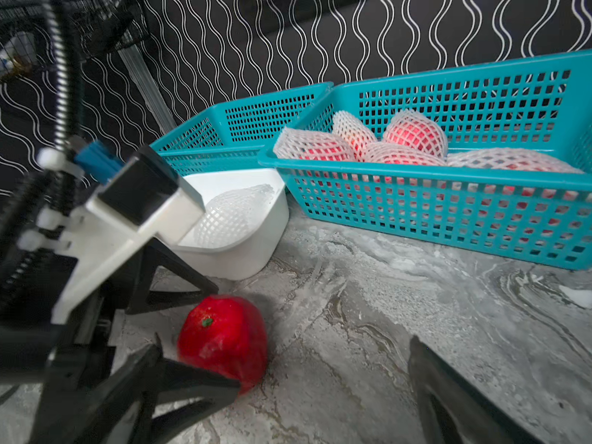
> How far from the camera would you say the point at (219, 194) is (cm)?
~45.2 cm
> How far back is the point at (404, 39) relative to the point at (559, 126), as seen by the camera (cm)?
~10.8 cm
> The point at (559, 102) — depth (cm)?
~31.1 cm
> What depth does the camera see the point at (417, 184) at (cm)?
~22.3 cm
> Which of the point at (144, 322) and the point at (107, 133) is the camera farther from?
the point at (107, 133)
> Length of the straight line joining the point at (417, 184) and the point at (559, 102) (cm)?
~25.5 cm
